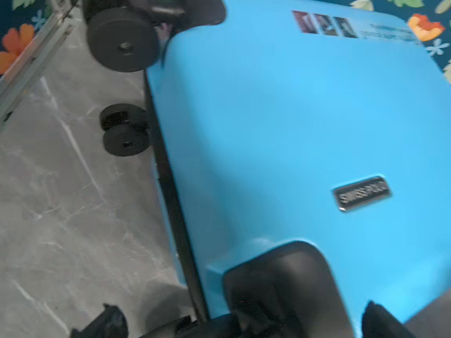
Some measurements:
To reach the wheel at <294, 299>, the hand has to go right.
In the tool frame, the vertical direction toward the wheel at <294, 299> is down.
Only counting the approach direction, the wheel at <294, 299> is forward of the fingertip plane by 1.5 in.
